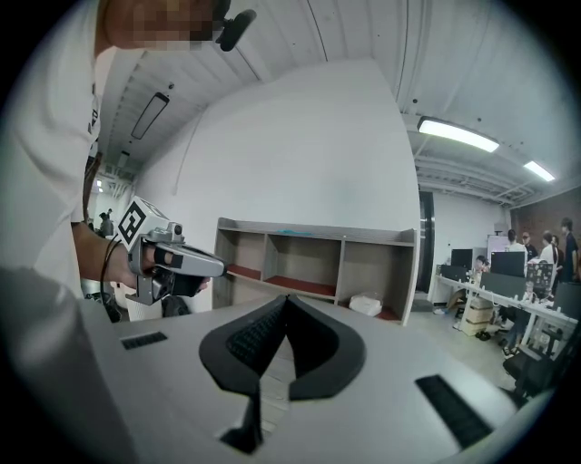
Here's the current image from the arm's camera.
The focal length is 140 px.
The spot at pixel <214, 265> has a depth from the camera of 184 mm.
The picture puts the spot at pixel <232, 141> at a depth of 921 mm.
As far as I can tell, the spot at pixel <388, 308> is 458 mm from the camera.
Seen from the camera, the spot at pixel <271, 162> lies at a depth of 761 mm.
The distance between the lens and the spot at pixel <383, 202> is 540 mm.
The camera sees the spot at pixel <404, 204> at a depth of 505 mm.
The direct distance between the spot at pixel <232, 141> and the spot at pixel <404, 204> works out to 1203 mm.
Looking through the camera, the spot at pixel <378, 264> is about 525 mm away.
